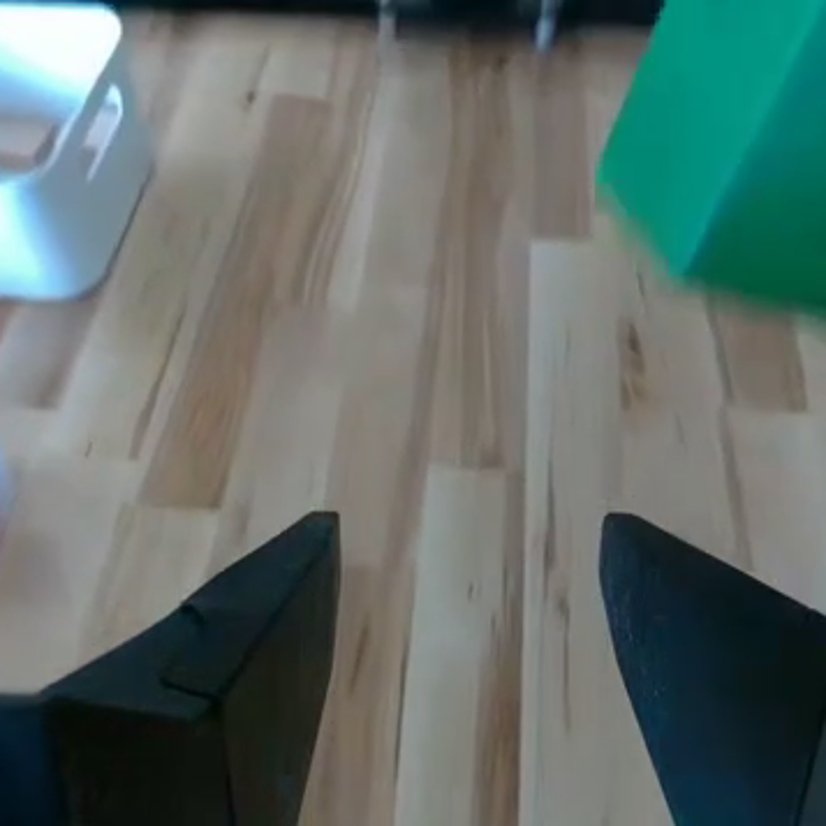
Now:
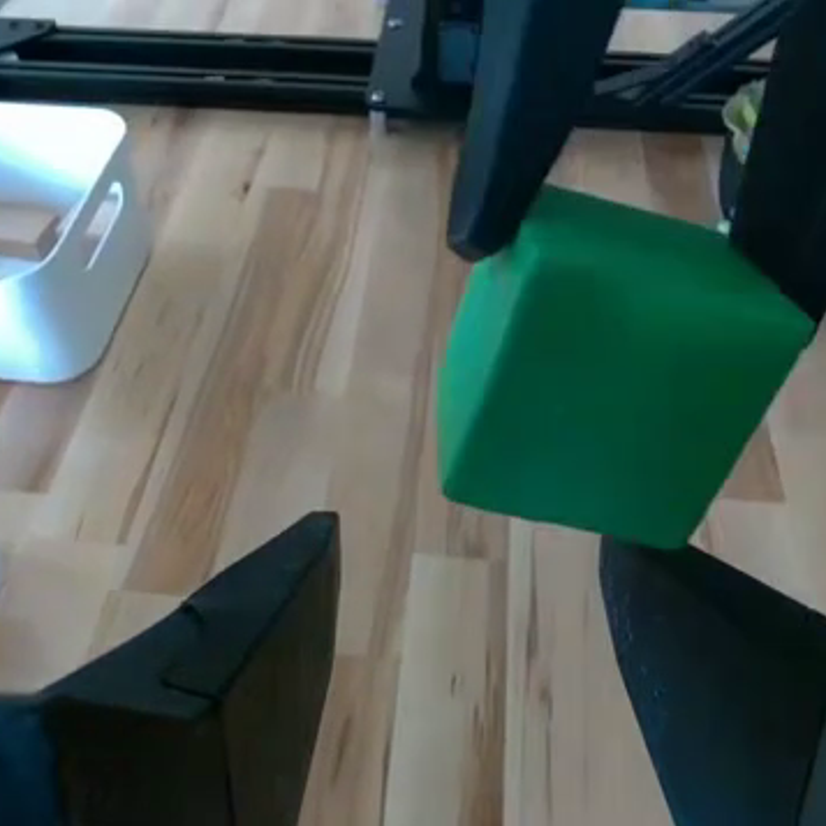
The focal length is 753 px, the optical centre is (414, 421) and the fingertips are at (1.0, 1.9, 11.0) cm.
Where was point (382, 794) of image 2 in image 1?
[400, 702]
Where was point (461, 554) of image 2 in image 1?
[478, 464]
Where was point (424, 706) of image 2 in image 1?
[441, 615]
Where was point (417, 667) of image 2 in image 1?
[433, 577]
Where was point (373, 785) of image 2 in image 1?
[391, 693]
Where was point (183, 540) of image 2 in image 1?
[195, 456]
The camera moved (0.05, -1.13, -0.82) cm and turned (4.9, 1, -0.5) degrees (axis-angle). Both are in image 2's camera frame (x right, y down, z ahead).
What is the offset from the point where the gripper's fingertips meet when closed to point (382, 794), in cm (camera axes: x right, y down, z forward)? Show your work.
Same point in image 1: (400, 702)
Lens distortion: small, but the parallax is too slight for a reliable depth
Depth by eye ≈ 27.9 cm
Right of the camera = (x − centre x) × depth / focal length = (382 − 414) × 27.9 / 753 = -1.2 cm
Down from the camera = (y − centre y) × depth / focal length = (794 − 421) × 27.9 / 753 = 13.8 cm
Offset = (right, down, depth) − fingertips = (-1.2, 13.8, 27.9) − (1.0, 1.9, 11.0) = (-2.2, 11.9, 16.9) cm
Would closing now pinch that exact spot? no
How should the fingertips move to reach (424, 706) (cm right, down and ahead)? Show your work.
Same point in image 1: (441, 615)
Lens distortion: small
Corrected for the turn = (441, 615) rotated by (-4.9, -1, 0.5) degrees = (426, 685)
Disparity in y = 685 − 706 = -21 px
Pixels from centre = 685 − 421 = 264 px
Depth = (focal length × move down − pixels from centre × move ahead) / disparity = (753 × (-1.13) − 264 × (-0.82)) / (-21) = (-850.89 − (-216.48)) / (-21) = -634.41 / (-21) = 30.2 cm
Right of the camera = (x − centre x) × depth / focal length = (424 − 414) × 30.2 / 753 = 0.4 cm
Down from the camera = (y − centre y) × depth / focal length = (706 − 421) × 30.2 / 753 = 11.4 cm
Offset = (right, down, depth) − fingertips = (0.4, 11.4, 30.2) − (1.0, 1.9, 11.0) = (-0.6, 9.5, 19.2) cm
Would closing now pinch that exact spot? no
